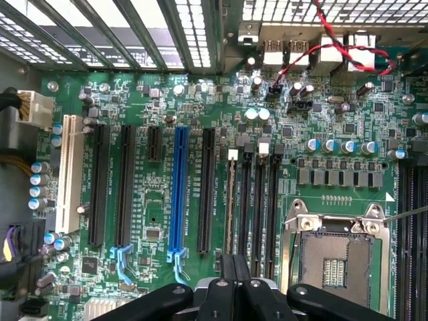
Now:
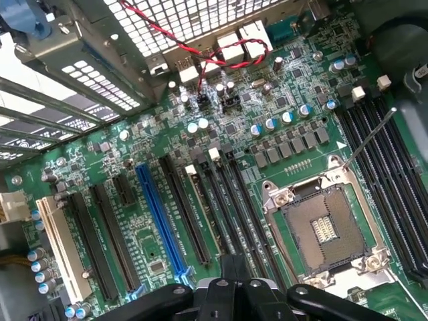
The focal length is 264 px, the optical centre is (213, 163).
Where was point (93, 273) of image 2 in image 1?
[89, 211]
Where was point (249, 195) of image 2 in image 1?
[276, 206]
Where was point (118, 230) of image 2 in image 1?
[131, 181]
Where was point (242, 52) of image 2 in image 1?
[340, 60]
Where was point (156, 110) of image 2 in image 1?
[222, 79]
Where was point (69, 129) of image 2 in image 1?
[130, 59]
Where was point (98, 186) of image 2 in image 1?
[131, 129]
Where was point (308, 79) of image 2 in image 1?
[387, 118]
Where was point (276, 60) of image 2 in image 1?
[366, 85]
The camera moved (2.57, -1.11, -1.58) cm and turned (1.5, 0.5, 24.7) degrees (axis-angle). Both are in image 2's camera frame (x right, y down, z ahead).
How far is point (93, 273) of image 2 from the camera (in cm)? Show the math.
Match in image 1: (89, 211)
Lens distortion: small
With the camera's turn undone = (89, 211) rotated by (-1.5, -0.5, -24.7) degrees = (119, 267)
Parallax in x = 119 - 93 = 26 px
Pixels from centre = 119 - 213 = -94 px
Depth = (focal length * move right - pixels from centre * move ahead) / parallax = (264 * 2.57 - (-94) * (-1.58)) / 26 = (678.48 - 148.52) / 26 = 529.96 / 26 = 20.4 cm
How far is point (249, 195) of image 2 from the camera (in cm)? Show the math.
Match in image 1: (276, 206)
Lens distortion: small
With the camera's turn undone = (276, 206) rotated by (-1.5, -0.5, -24.7) degrees = (288, 183)
Parallax in x = 288 - 249 = 39 px
Pixels from centre = 288 - 213 = 75 px
Depth = (focal length * move right - pixels from centre * move ahead) / parallax = (264 * 2.57 - 75 * (-1.58)) / 39 = (678.48 - (-118.5)) / 39 = 796.98 / 39 = 20.4 cm
